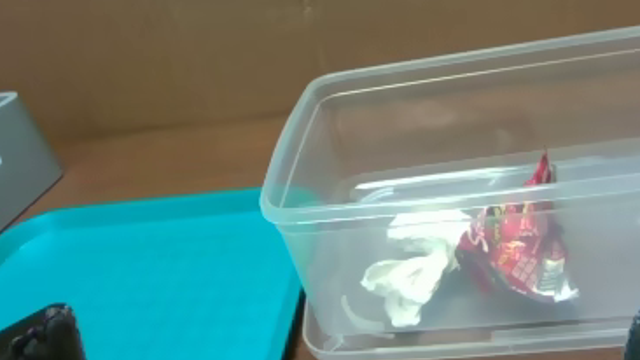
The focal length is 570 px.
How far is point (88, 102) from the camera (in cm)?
69.6
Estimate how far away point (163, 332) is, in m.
0.372
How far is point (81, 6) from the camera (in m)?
0.636
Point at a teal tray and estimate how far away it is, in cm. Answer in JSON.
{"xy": [170, 270], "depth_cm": 43.1}
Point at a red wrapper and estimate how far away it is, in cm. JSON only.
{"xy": [513, 247], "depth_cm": 27.9}
